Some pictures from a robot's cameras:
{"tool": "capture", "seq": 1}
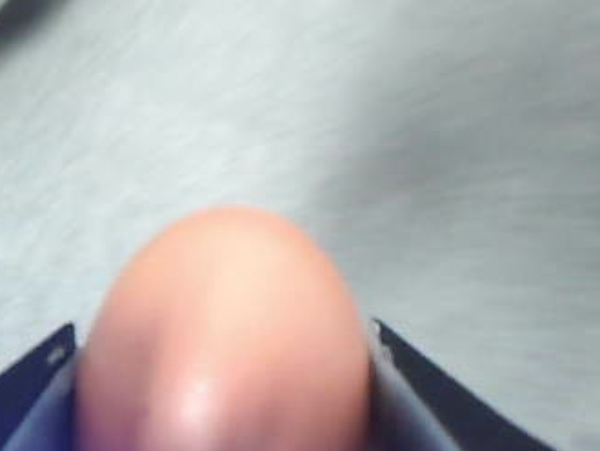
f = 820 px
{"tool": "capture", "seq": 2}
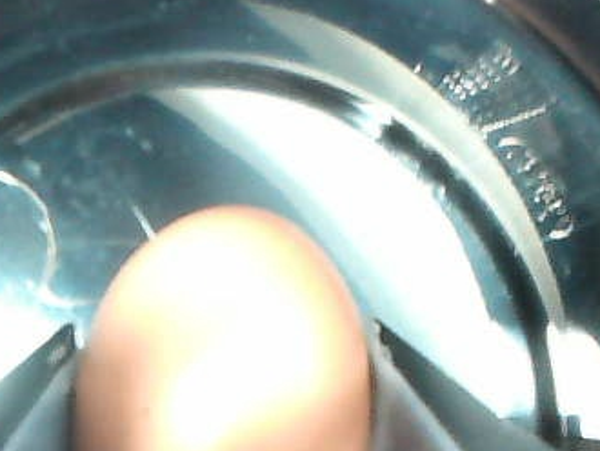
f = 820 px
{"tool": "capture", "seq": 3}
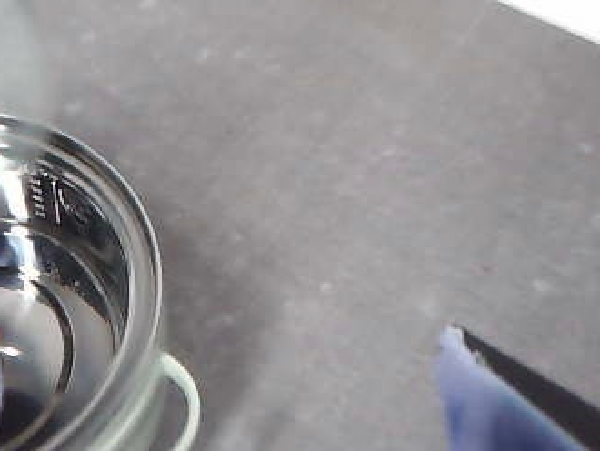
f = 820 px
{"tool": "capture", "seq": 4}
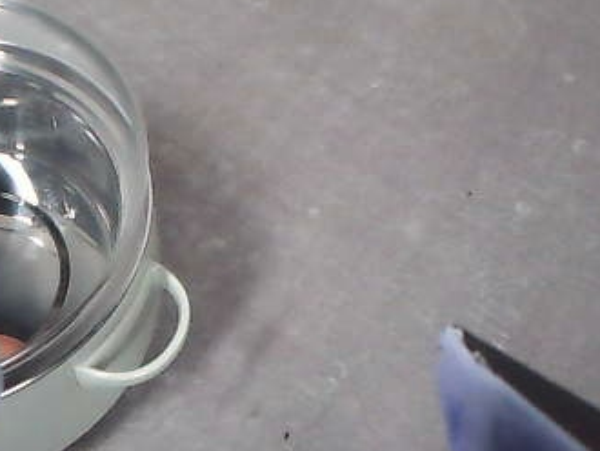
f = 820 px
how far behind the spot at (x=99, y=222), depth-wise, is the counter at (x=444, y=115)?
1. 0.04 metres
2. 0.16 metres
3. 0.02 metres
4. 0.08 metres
2. 0.16 metres
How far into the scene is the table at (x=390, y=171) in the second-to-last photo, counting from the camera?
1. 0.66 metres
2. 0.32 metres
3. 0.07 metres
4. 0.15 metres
1. 0.66 metres
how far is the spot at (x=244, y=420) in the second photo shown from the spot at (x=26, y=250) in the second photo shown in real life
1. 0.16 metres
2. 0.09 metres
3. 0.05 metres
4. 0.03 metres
2. 0.09 metres
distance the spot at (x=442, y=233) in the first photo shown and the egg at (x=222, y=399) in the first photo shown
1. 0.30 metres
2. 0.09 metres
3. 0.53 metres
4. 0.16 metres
4. 0.16 metres
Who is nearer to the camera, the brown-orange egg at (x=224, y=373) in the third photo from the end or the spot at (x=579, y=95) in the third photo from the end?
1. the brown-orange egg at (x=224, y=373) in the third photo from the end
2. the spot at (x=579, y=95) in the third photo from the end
1. the brown-orange egg at (x=224, y=373) in the third photo from the end
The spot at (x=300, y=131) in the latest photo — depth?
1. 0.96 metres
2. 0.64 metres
2. 0.64 metres
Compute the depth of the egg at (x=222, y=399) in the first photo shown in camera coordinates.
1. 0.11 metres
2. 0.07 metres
1. 0.11 metres
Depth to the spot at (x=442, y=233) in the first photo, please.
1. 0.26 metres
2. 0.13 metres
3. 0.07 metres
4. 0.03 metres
1. 0.26 metres
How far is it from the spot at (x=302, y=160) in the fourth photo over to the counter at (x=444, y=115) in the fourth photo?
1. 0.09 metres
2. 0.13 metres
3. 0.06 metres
2. 0.13 metres
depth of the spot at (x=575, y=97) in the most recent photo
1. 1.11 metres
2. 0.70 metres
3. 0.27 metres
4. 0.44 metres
2. 0.70 metres
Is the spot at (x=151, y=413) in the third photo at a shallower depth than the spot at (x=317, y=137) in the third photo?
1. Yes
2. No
1. Yes
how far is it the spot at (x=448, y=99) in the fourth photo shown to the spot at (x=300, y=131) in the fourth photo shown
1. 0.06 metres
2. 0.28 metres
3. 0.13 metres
3. 0.13 metres
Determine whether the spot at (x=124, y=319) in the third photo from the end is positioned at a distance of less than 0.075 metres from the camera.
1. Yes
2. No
2. No
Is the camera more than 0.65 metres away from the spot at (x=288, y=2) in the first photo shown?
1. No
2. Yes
1. No
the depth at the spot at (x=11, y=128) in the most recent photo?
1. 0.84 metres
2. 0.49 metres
2. 0.49 metres
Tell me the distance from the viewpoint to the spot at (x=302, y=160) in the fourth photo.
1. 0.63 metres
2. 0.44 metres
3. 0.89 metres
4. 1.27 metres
1. 0.63 metres
